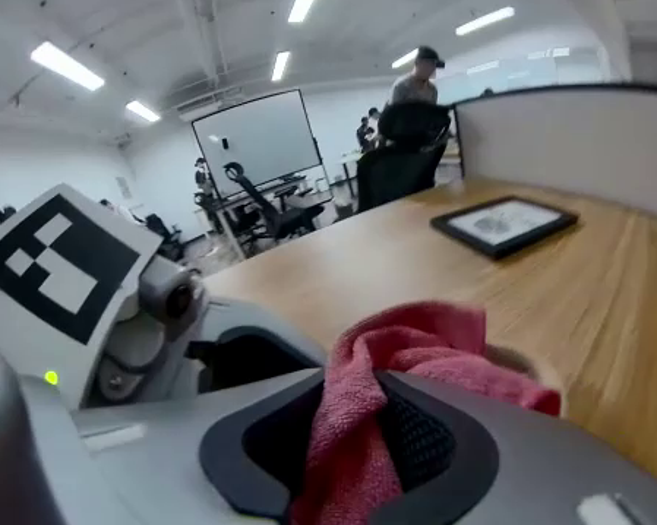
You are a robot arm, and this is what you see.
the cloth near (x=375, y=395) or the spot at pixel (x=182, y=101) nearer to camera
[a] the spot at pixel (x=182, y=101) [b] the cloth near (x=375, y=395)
b
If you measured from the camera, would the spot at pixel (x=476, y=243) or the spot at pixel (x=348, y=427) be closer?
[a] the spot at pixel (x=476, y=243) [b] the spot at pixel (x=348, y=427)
b
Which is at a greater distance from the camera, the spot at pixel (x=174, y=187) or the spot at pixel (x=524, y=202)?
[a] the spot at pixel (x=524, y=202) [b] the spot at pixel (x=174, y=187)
b
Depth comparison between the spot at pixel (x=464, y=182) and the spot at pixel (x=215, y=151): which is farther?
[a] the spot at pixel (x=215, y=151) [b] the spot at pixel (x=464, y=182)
a
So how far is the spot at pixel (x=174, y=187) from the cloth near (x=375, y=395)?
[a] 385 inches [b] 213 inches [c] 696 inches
b
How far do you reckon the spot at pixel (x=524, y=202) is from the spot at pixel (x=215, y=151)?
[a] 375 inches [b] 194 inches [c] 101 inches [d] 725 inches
c
